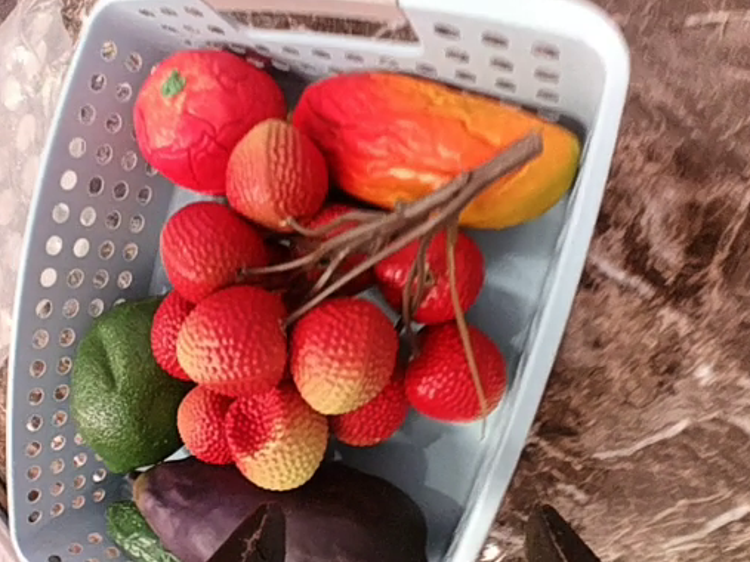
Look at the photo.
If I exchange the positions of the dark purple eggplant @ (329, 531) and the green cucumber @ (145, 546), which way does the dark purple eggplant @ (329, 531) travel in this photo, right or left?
left
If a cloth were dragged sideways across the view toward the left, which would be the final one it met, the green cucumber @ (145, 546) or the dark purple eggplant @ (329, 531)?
the green cucumber
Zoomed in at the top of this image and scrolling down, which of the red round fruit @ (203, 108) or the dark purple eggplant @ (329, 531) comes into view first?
the red round fruit
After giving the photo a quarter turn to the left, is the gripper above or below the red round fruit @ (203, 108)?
above
